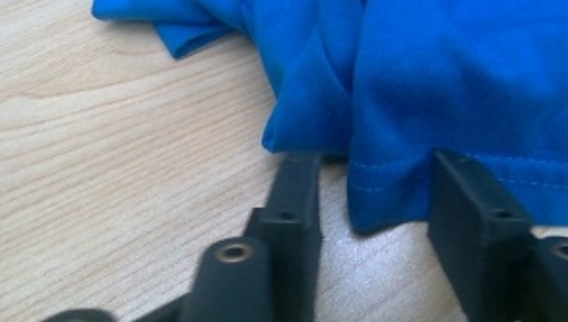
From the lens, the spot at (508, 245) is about 67 mm away.
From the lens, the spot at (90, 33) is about 147 mm away.
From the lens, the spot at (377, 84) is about 83 mm away.
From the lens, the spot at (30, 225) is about 118 mm away.
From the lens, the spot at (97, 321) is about 62 mm away.
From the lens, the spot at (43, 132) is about 131 mm away.
